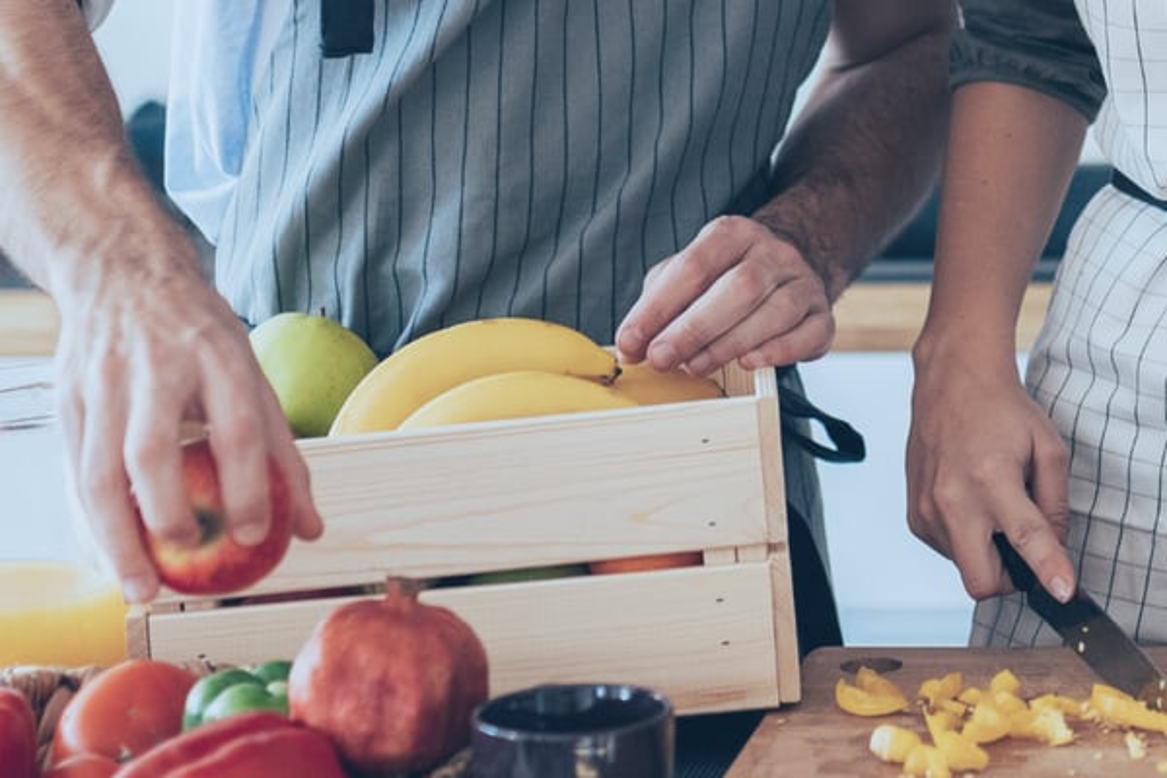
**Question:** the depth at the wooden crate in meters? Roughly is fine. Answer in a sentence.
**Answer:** I'd say 1.4 meters.

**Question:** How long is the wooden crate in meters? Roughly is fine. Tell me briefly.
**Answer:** Somewhere around 0.3 meters.

